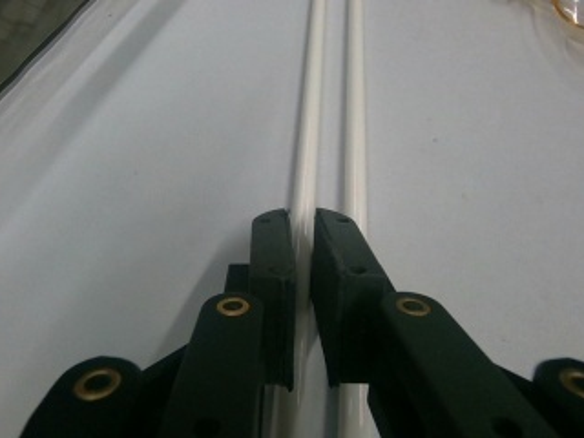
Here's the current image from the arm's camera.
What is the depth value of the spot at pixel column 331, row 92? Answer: 14.3 centimetres.
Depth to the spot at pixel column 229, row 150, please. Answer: 12.8 centimetres.
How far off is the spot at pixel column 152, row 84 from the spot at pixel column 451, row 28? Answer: 12.0 centimetres.
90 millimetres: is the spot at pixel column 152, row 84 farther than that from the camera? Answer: Yes.
